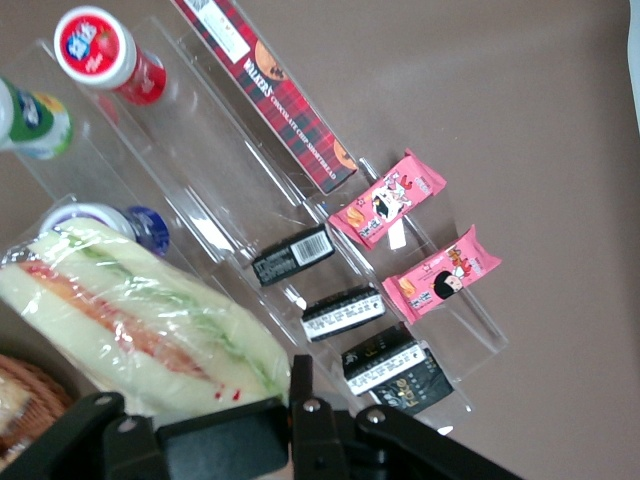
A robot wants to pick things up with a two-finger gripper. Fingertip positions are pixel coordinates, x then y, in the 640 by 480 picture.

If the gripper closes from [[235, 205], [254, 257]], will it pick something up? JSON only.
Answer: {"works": false, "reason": "finger_hits_object"}

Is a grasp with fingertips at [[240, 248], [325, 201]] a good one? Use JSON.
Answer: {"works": false, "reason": "slips"}

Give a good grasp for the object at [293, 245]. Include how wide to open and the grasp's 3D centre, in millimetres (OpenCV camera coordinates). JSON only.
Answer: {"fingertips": [[284, 225], [306, 277]], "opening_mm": 53, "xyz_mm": [-27, 11, 358]}

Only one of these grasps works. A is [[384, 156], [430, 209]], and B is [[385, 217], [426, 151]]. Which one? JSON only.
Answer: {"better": "A", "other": "finger_hits_object"}

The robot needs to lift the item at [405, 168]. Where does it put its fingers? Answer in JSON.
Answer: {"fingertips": [[364, 176], [403, 222]]}

